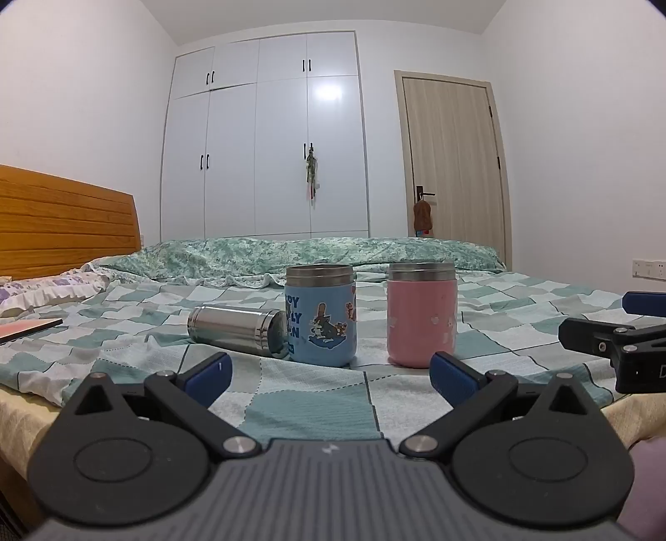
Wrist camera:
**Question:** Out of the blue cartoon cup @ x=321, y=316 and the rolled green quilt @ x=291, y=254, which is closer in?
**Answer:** blue cartoon cup

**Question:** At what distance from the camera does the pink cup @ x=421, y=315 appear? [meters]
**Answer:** 0.321

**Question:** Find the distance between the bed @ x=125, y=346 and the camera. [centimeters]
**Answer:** 34.8

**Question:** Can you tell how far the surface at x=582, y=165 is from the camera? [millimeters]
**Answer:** 1389

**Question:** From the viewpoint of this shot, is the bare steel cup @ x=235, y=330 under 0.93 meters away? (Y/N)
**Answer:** Y

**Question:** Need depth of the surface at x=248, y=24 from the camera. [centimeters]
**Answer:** 214.0

